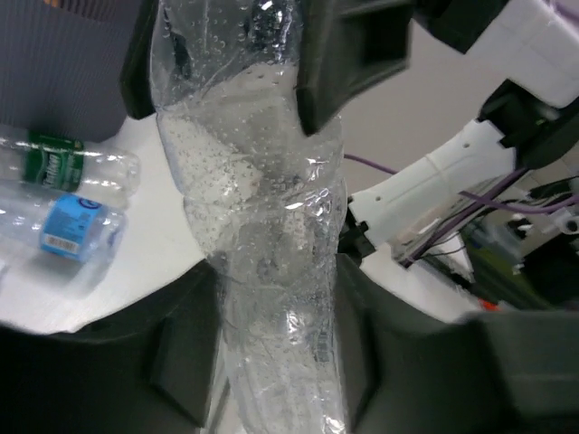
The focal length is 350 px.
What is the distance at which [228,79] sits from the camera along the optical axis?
105mm

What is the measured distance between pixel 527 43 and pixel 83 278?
464 mm

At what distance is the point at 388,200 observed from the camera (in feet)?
1.444

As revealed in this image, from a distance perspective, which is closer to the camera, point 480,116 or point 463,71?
point 480,116

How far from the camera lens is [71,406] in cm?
2.9

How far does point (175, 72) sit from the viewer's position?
0.105 m

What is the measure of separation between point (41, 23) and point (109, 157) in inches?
5.79

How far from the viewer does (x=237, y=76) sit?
105 millimetres

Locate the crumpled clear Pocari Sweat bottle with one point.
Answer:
[259, 226]

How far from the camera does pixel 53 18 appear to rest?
327mm

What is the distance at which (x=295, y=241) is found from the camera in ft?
0.396

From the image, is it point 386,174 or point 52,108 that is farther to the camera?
point 386,174

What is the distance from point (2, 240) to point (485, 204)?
715mm

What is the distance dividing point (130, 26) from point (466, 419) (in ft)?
1.464

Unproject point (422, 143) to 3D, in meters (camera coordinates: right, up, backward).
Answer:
(0.250, 0.150, -0.671)

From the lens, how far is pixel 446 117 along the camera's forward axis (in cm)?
63.7

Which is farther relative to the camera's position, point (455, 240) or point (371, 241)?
point (455, 240)

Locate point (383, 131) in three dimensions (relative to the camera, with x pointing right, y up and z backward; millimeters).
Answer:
(173, 172, -671)
